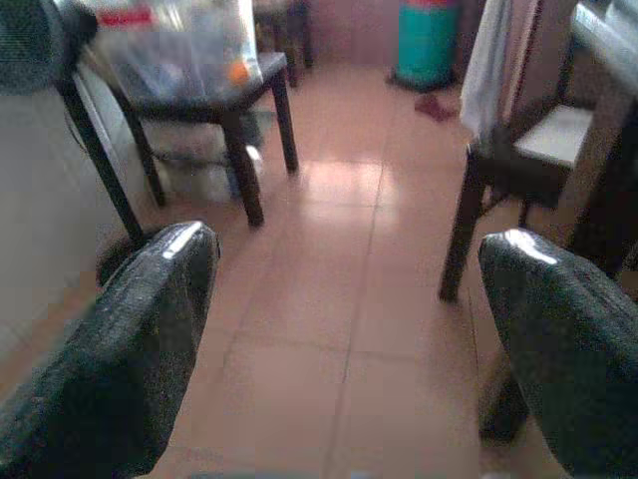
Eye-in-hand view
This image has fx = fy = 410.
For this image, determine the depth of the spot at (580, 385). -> 67 mm or so.
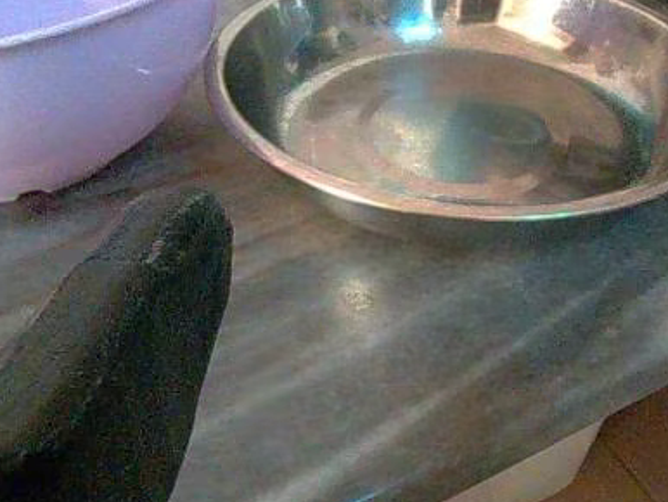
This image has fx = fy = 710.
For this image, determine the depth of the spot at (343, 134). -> 220 mm or so.
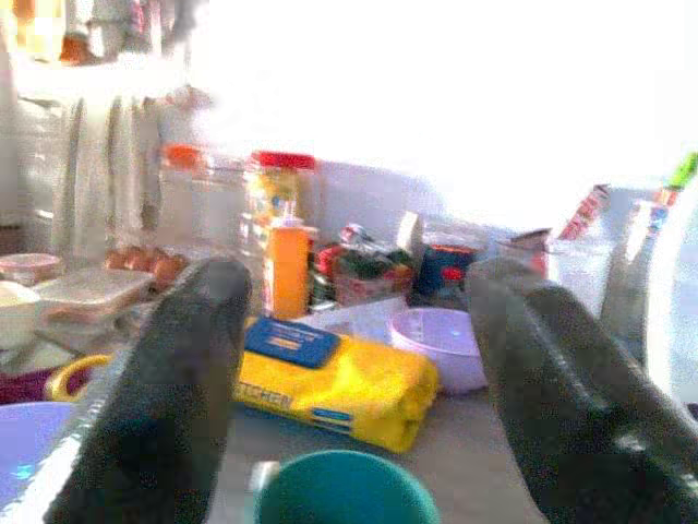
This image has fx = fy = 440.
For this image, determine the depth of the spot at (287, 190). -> 715 mm or so.
